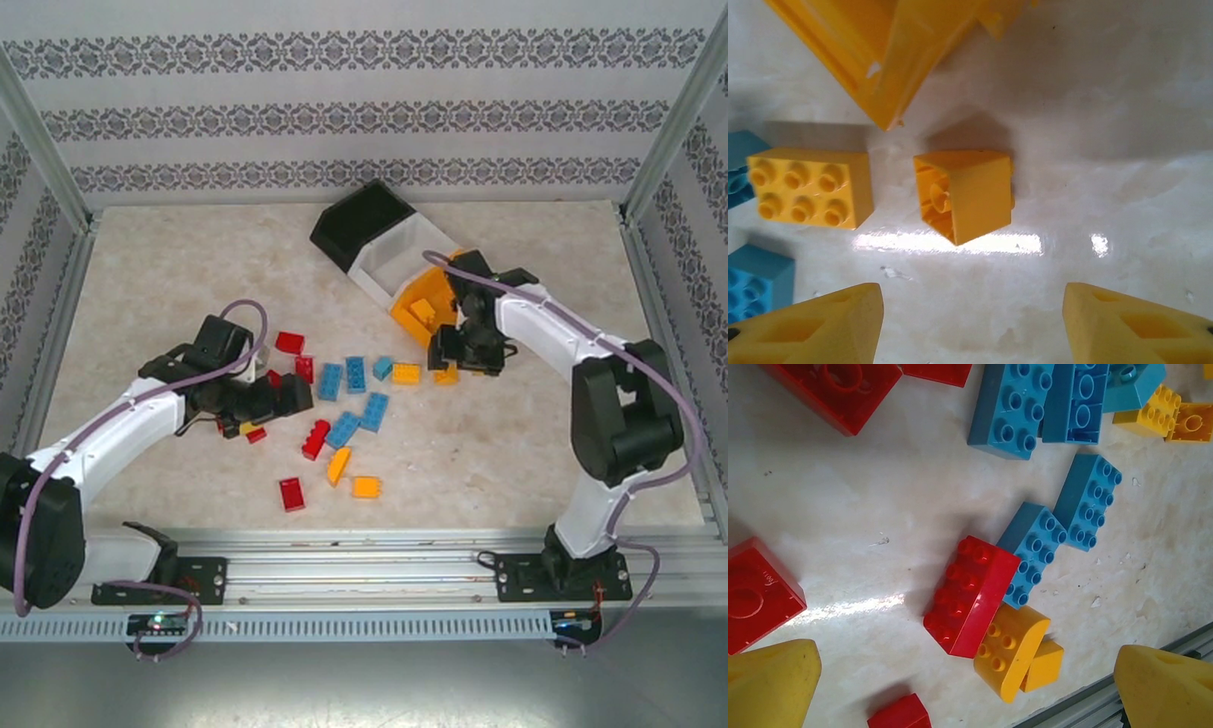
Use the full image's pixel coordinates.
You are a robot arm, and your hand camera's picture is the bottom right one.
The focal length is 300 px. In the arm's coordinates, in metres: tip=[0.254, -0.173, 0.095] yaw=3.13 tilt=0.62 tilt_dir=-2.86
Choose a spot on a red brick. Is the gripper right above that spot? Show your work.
Red brick: at (970, 595)
Where the gripper would land: (880, 576)
Error right in the image ~ 0.039 m
Error up in the image ~ -0.011 m
Image right, in the arm's axes = (cos(yaw), sin(yaw)) = (cos(3.13), sin(3.13)) = (-1.000, 0.012)
Image up, in the arm's axes = (-sin(yaw), cos(yaw)) = (-0.012, -1.000)
Move = error right * image right + error up * image up = 0.039 * (-1.000, 0.012) + (-0.011) * (-0.012, -1.000) = (-0.039, 0.011) m
Goal = tip + move = (0.254, -0.173) + (-0.039, 0.011) = (0.215, -0.162) m
Length of the move = sqrt((-0.039)**2 + 0.011**2) = 0.041 m
Lined up (within 0.02 m)? 0.041 >= 0.02, so no
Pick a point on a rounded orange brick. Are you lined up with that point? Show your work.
Rounded orange brick: at (1010, 650)
Where the gripper would land: (880, 576)
Error right in the image ~ 0.071 m
Error up in the image ~ -0.058 m
Image right, in the arm's axes = (cos(yaw), sin(yaw)) = (cos(3.13), sin(3.13)) = (-1.000, 0.012)
Image up, in the arm's axes = (-sin(yaw), cos(yaw)) = (-0.012, -1.000)
Move = error right * image right + error up * image up = 0.071 * (-1.000, 0.012) + (-0.058) * (-0.012, -1.000) = (-0.070, 0.059) m
Goal = tip + move = (0.254, -0.173) + (-0.070, 0.059) = (0.184, -0.114) m
Length of the move = sqrt((-0.070)**2 + 0.059**2) = 0.092 m
Lined up (within 0.02 m)? 0.092 >= 0.02, so no
